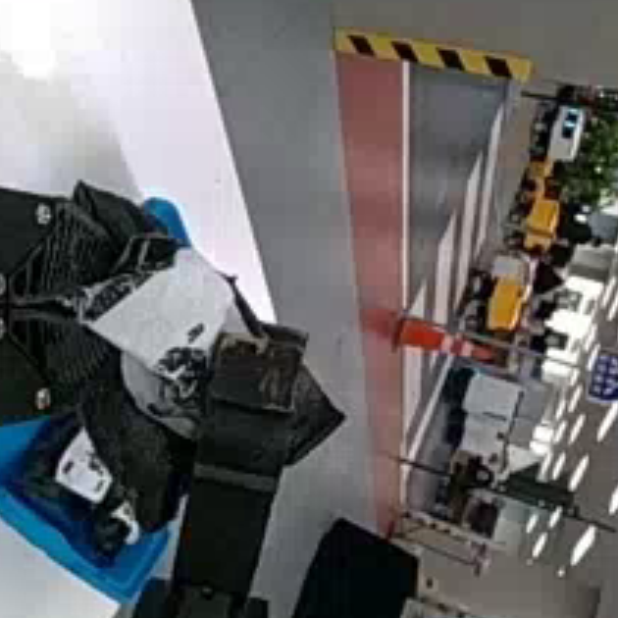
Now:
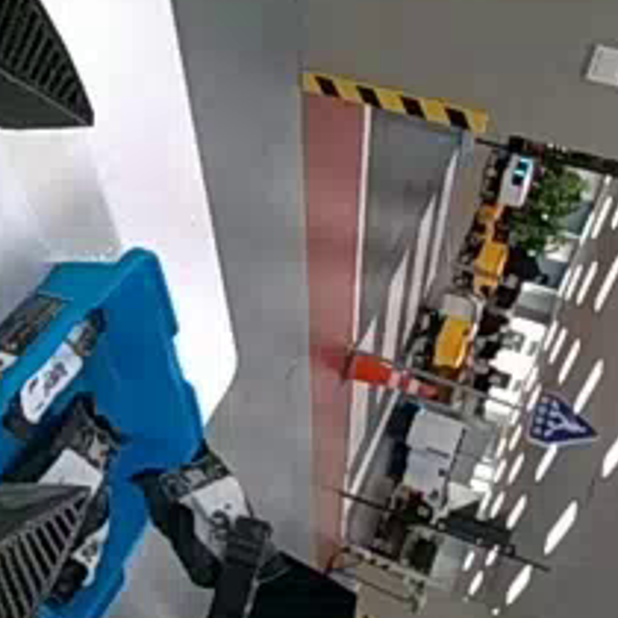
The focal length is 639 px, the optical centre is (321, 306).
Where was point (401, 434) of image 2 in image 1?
[457, 399]
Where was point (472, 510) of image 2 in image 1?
[533, 472]
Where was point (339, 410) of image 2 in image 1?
[393, 376]
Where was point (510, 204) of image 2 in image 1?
[561, 158]
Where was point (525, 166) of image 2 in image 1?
[575, 117]
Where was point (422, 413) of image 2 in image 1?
[477, 378]
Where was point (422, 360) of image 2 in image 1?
[475, 323]
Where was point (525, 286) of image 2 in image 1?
[580, 246]
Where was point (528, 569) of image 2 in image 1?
[592, 530]
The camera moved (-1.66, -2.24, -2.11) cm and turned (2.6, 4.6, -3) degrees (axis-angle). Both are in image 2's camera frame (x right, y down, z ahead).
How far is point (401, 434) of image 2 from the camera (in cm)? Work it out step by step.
Same point in image 1: (457, 399)
Lens distortion: small
Without the rotation = (457, 399) rotated by (-2.6, -4.6, 3) degrees = (399, 433)
Disparity in x = 399 − 401 = -2 px, too small to triangulate
Depth ≈ 720.9 cm
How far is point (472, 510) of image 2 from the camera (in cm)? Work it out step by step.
Same point in image 1: (533, 472)
Lens distortion: small
Without the rotation = (533, 472) rotated by (-2.6, -4.6, 3) degrees = (470, 509)
Disparity in x = 470 − 472 = -2 px, too small to triangulate
Depth ≈ 673.1 cm
